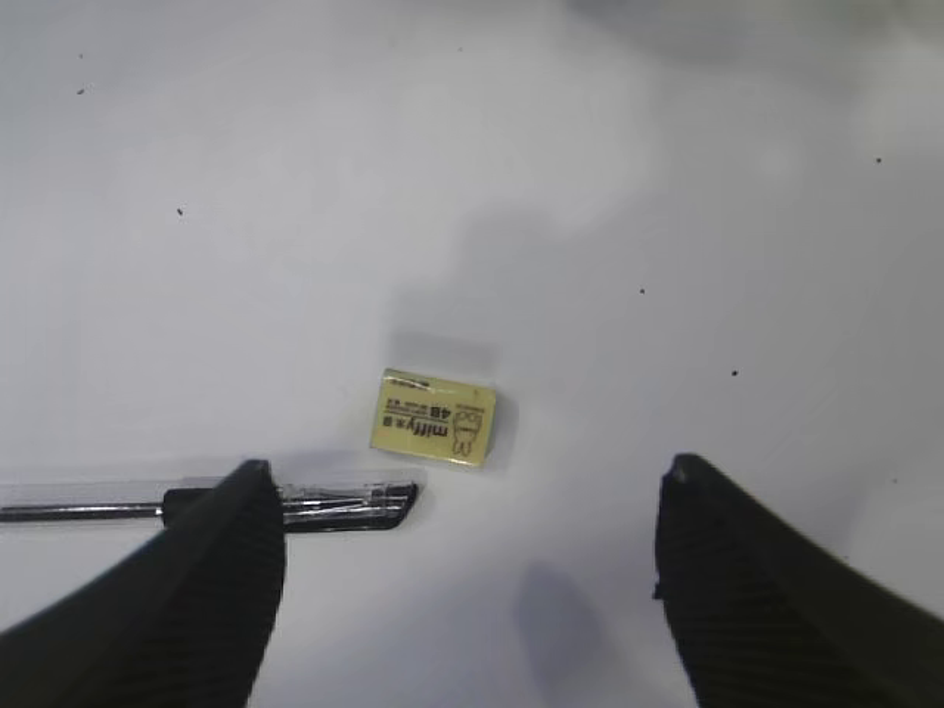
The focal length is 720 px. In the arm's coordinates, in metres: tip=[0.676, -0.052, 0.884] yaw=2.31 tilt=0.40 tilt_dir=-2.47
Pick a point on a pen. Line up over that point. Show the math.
Pen: pixel (344, 509)
Spot straight below the gripper: (454, 410)
Offset right in the picture: about -0.031 m
Offset up in the picture: about -0.028 m
Picture right, in the arm's axes = (cos(yaw), sin(yaw)) = (cos(2.31), sin(2.31)) = (-0.674, 0.739)
Picture up, in the arm's axes = (-sin(yaw), cos(yaw)) = (-0.739, -0.674)
Move = offset right * picture right + offset up * picture up = -0.031 * (-0.674, 0.739) + (-0.028) * (-0.739, -0.674) = (0.042, -0.004) m
Target = tip + move = (0.676, -0.052) + (0.042, -0.004) = (0.718, -0.056) m
Distance to move = sqrt(0.042^2 + (-0.004)^2) = 0.042 m
Lined up to begin with (within 0.02 m)? 0.042 >= 0.02, so no
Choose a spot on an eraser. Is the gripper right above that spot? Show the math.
Eraser: pixel (432, 419)
Spot straight below the gripper: (454, 410)
Offset right in the picture: about -0.006 m
Offset up in the picture: about -0.002 m
Picture right, in the arm's axes = (cos(yaw), sin(yaw)) = (cos(2.31), sin(2.31)) = (-0.674, 0.739)
Picture up, in the arm's axes = (-sin(yaw), cos(yaw)) = (-0.739, -0.674)
Move = offset right * picture right + offset up * picture up = -0.006 * (-0.674, 0.739) + (-0.002) * (-0.739, -0.674) = (0.006, -0.003) m
Target = tip + move = (0.676, -0.052) + (0.006, -0.003) = (0.682, -0.055) m
Distance to move = sqrt(0.006^2 + (-0.003)^2) = 0.007 m
Lined up (within 0.02 m)? 0.007 < 0.02, so yes
